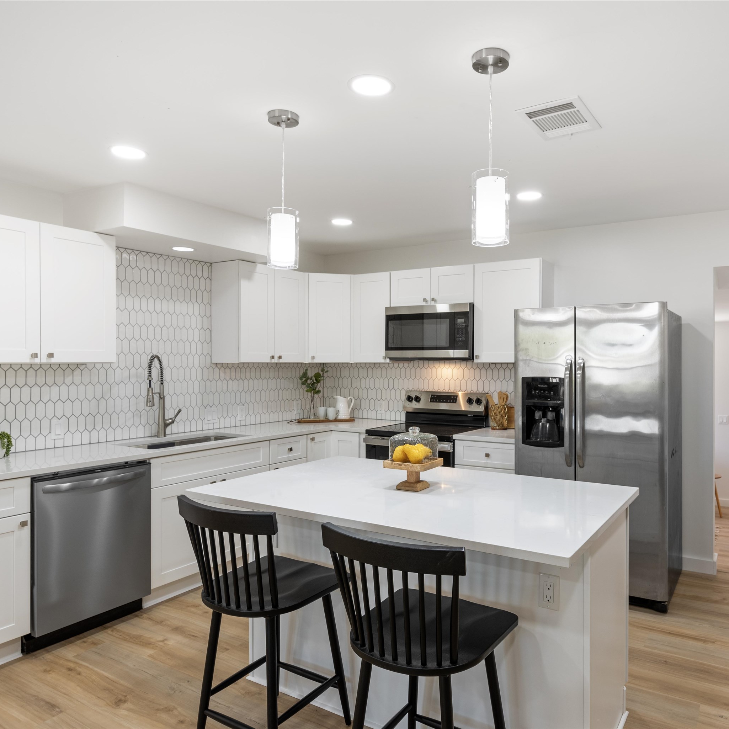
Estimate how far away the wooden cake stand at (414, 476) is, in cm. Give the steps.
Opposite edges: (382, 465), (442, 463)
Real size ≈ 24.7 cm
Size in pixels = sqrt((442 - 382)^2 + (465 - 463)^2) = 60 px
Focal length ≈ 600 px
Distance from the camera = focal length * real size / size in pixels = 600 * 24.7 / 60 = 247.0 cm
